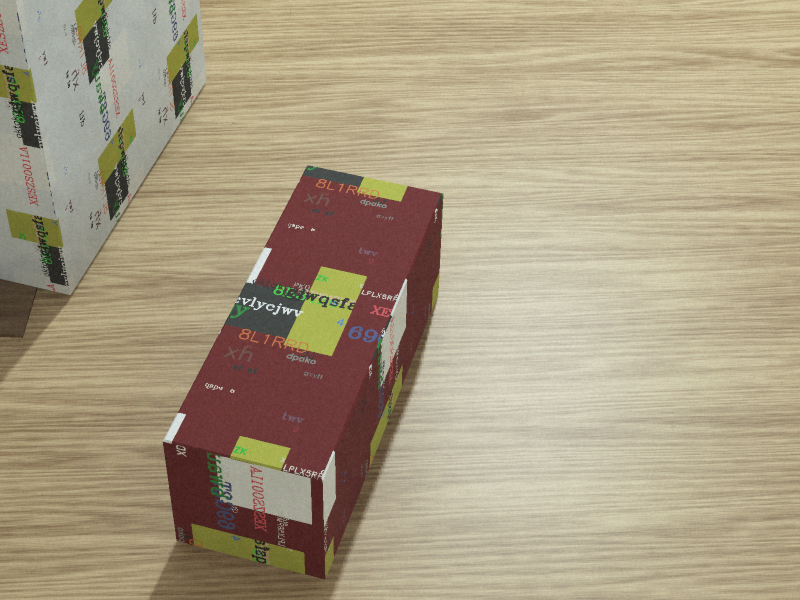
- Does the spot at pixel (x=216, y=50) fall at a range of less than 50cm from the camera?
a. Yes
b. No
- b.
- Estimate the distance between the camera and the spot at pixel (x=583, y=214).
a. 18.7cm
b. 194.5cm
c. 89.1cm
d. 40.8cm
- c.
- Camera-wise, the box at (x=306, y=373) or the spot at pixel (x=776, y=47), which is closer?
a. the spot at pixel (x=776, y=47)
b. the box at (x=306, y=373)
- b.
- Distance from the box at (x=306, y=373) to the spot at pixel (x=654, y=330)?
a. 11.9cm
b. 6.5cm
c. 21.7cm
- c.
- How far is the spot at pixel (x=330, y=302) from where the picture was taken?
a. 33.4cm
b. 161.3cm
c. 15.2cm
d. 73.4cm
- d.
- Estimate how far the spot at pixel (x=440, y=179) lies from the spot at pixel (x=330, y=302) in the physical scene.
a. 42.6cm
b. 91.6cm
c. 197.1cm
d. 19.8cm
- d.
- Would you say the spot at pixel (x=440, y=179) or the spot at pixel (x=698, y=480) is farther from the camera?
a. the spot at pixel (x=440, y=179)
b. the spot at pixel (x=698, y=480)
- a.
